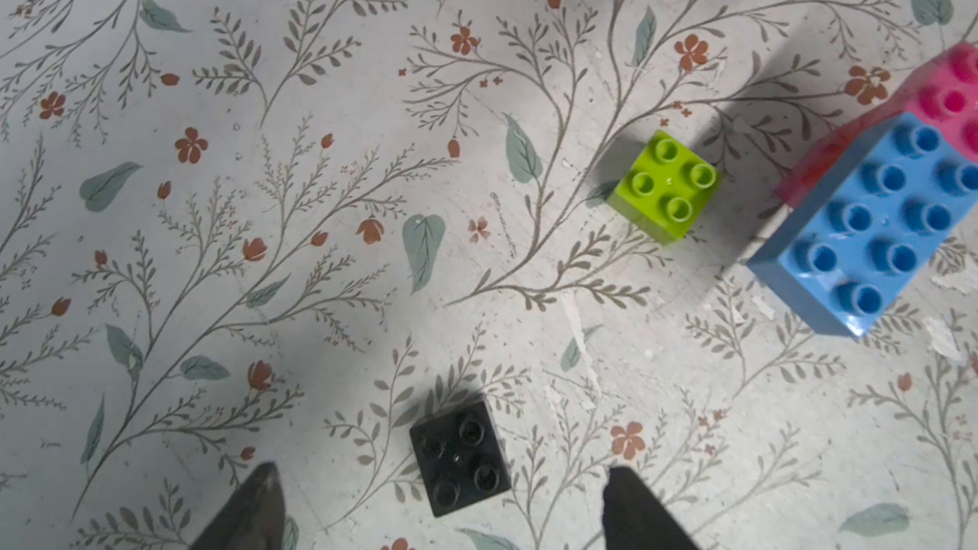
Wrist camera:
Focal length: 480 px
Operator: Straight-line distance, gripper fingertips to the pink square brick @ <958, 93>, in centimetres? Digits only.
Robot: 18.6
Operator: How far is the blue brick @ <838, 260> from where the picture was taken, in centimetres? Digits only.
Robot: 14.3
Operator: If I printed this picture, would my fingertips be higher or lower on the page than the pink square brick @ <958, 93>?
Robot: lower
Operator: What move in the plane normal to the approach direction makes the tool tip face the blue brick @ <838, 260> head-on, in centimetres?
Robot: right 11.3, then up 1.3
